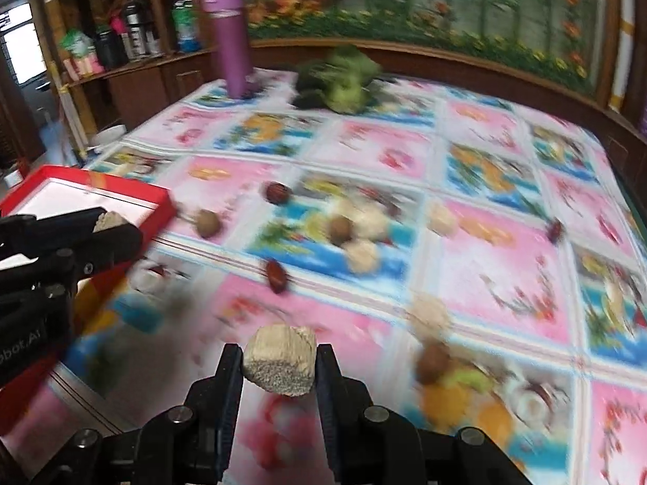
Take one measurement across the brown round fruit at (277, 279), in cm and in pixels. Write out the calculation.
True size ~ 2.4 cm
Opposite edges: (271, 259), (282, 292)
Apparent size = sqrt((282 - 271)**2 + (292 - 259)**2) = 35 px
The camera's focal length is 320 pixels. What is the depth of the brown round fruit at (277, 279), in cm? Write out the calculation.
Depth = focal length * true size / apparent size = 320 * 2.4 / 35 = 21.9 cm
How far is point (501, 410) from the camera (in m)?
0.144
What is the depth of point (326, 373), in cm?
9.5
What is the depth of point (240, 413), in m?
0.167
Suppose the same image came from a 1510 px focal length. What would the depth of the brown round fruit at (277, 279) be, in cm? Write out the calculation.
Depth = focal length * true size / apparent size = 1510 * 2.4 / 35 = 103.5 cm
